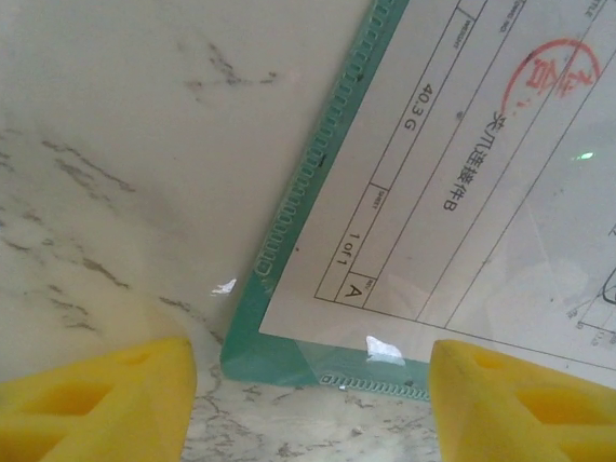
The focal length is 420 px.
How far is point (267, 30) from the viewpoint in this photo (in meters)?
0.068

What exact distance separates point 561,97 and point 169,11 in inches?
3.21

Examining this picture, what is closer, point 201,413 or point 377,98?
point 377,98

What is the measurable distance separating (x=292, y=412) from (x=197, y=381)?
1.12 inches

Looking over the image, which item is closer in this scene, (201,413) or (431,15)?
(431,15)

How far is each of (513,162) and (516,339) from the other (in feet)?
0.192

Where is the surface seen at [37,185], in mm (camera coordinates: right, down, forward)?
(-43, -7, 67)

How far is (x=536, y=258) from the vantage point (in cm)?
11.2

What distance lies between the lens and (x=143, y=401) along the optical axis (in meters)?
0.068

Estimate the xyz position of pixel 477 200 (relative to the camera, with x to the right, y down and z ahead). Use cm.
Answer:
(3.9, -0.7, 9.7)

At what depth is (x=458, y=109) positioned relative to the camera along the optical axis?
0.085 m

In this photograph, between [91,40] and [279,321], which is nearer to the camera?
[91,40]

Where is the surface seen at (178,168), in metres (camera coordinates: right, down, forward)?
(-0.022, -0.011, 0.073)

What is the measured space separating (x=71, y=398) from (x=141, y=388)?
0.045ft

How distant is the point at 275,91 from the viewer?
7.2 centimetres

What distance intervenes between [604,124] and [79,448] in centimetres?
12.1

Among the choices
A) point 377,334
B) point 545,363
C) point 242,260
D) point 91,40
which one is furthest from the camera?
point 545,363

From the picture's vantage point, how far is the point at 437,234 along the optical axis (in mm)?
98

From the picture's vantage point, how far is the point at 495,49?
0.081 meters

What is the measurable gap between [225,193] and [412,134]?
3.9 cm

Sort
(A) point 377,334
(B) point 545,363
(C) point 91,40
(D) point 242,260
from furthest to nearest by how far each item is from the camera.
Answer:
1. (B) point 545,363
2. (A) point 377,334
3. (D) point 242,260
4. (C) point 91,40

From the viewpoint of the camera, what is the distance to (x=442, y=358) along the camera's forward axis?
0.086 m

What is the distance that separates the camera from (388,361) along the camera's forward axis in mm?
112
